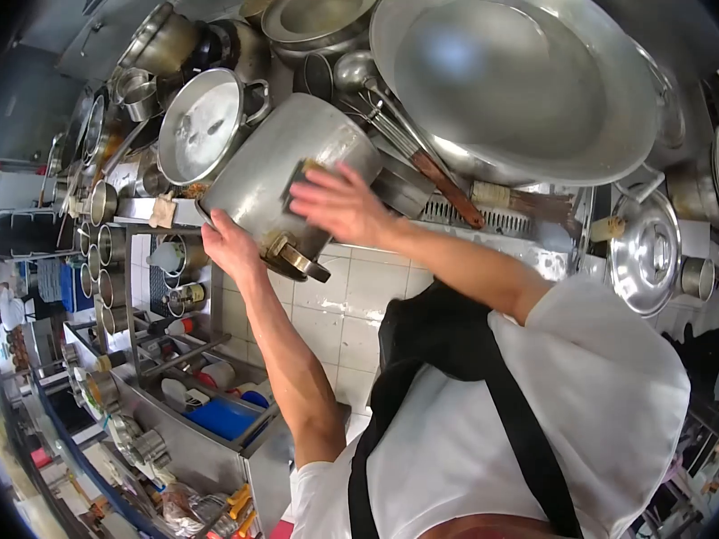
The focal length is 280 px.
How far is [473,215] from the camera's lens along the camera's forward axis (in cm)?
55.2

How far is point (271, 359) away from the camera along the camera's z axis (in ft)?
1.145

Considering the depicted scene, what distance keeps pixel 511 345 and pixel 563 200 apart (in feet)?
1.785

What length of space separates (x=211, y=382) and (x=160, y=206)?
1006 mm

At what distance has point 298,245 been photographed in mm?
422

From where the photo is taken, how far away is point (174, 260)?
1.204 meters

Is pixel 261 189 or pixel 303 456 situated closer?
pixel 303 456

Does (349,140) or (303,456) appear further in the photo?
(349,140)

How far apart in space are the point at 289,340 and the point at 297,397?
0.080m

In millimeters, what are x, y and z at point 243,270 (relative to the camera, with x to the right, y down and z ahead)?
(-151, 2, 341)

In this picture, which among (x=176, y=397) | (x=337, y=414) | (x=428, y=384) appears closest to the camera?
(x=428, y=384)

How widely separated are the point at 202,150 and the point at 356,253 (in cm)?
98.8

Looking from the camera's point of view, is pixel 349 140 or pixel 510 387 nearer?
pixel 510 387

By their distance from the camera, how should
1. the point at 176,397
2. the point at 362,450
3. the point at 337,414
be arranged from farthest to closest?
the point at 176,397 > the point at 337,414 > the point at 362,450

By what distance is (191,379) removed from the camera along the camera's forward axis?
119.3 cm

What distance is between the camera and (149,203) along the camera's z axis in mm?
748

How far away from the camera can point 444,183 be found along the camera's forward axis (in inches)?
21.39

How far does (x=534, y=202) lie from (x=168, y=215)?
40.44 inches

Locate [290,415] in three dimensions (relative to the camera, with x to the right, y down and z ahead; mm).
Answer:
(-97, 204, 342)

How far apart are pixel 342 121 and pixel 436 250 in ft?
0.801

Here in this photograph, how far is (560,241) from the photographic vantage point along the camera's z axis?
1.629ft

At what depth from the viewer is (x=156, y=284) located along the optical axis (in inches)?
73.87

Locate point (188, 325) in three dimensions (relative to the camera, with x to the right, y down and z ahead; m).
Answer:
(-1.026, 0.337, 1.415)
